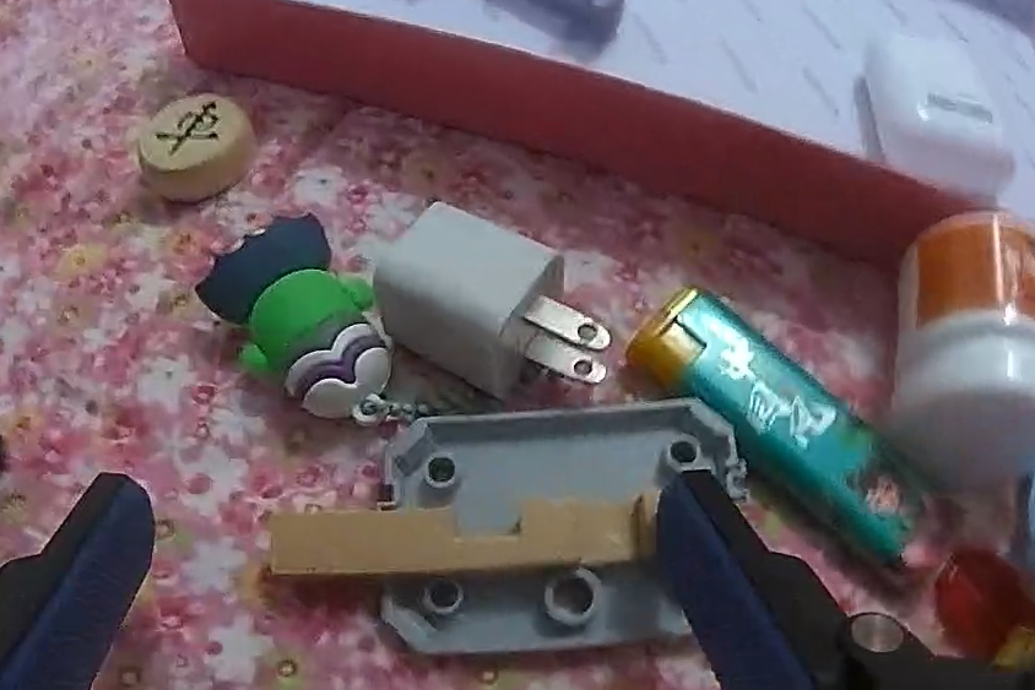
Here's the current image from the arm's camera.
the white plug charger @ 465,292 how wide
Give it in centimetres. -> 3 centimetres
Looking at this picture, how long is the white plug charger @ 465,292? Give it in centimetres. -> 5 centimetres
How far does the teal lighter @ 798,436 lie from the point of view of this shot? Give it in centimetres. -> 13 centimetres
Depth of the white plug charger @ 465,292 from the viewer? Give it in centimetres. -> 14 centimetres
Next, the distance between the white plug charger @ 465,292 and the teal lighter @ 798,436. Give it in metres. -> 0.07 metres
